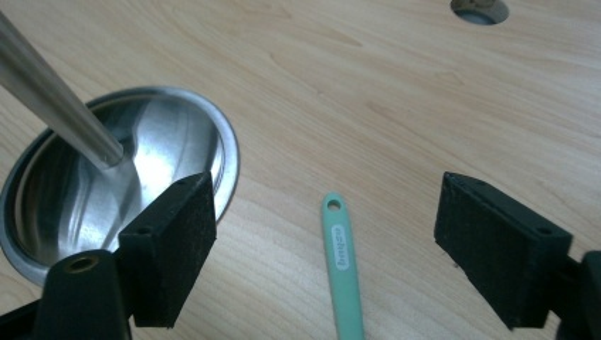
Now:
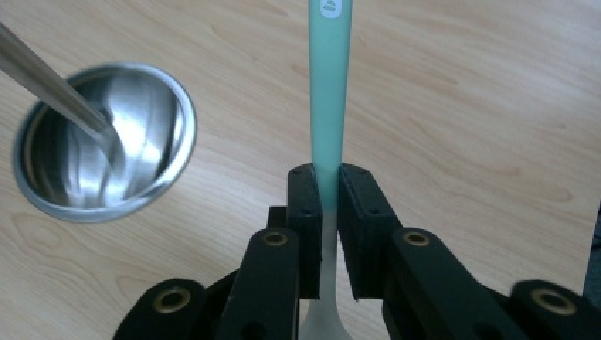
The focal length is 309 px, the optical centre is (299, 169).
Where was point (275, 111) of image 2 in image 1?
[345, 158]
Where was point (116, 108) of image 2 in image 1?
[142, 139]
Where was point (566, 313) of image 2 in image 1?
on the gripper
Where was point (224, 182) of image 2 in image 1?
[270, 251]
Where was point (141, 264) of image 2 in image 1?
out of view
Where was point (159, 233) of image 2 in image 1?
hidden
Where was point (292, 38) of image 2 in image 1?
[367, 71]
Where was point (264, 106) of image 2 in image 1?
[330, 151]
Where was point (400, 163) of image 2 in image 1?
hidden
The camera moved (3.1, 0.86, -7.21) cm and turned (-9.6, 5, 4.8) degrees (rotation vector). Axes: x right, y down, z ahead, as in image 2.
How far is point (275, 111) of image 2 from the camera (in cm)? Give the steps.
In image 1: (345, 158)
Lens distortion: small
Corrected for the turn = (345, 158) rotated by (9.6, -5, -4.8) degrees = (315, 103)
Disparity in x = 315 − 275 = 40 px
Pixels from centre = 315 − 299 = 16 px
Depth = (focal length × move right − pixels from centre × move ahead) / disparity = (309 × 3.1 − 16 × (-7.21)) / 40 = (957.9 − (-115.36)) / 40 = 1073.26 / 40 = 26.8 cm
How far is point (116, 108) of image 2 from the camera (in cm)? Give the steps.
In image 1: (142, 139)
Lens distortion: small
Corrected for the turn = (142, 139) rotated by (9.6, -5, -4.8) degrees = (97, 98)
Disparity in x = 97 − 116 = -19 px
Pixels from centre = 97 − 299 = -202 px
Depth = (focal length × move right − pixels from centre × move ahead) / disparity = (309 × 3.1 − (-202) × (-7.21)) / (-19) = (957.9 − 1456.42) / (-19) = -498.52 / (-19) = 26.2 cm
